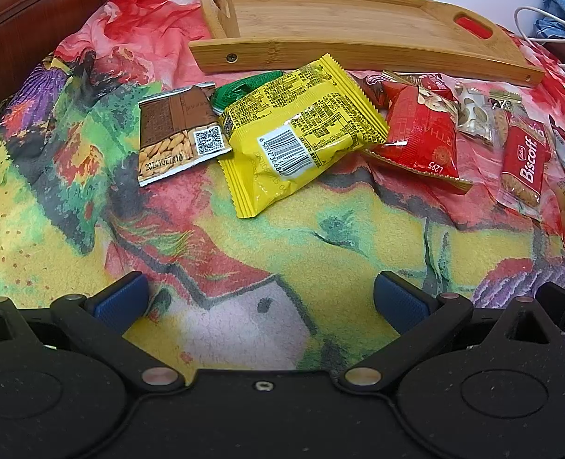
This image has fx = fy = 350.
(1) Give me the depth of the blanket at [32, 196]. Tell me briefly.
Solution: 17.0 cm.
(2) Along the viewing direction, how far away is the spot at [241, 51]? Tell me briefly.
Solution: It's 23.3 cm away.
(3) Tell me the distance between the camera and the bright floral cloth at [312, 242]. Tell me briefly.
Solution: Its depth is about 16.3 cm.
(4) Which is the more faraway one, the bamboo tray at [339, 23] or the spot at [326, 307]? Tell me briefly.
Solution: Farther: the bamboo tray at [339, 23]
(5) At what distance from the camera does the spot at [93, 282] appear? Tell me briefly.
Solution: The camera is 14.3 cm from the spot at [93, 282].
(6) Tell me if the spot at [287, 335] is farther away than the spot at [144, 88].
Solution: No
(7) How far apart, point to point, are the bamboo tray at [339, 23] and the blanket at [32, 196]? Tell me briefly.
Solution: Straight line: 33.5 cm.
(8) What's the range from the camera to the spot at [101, 143]? Tell me briefly.
Solution: I'd say 19.4 cm.
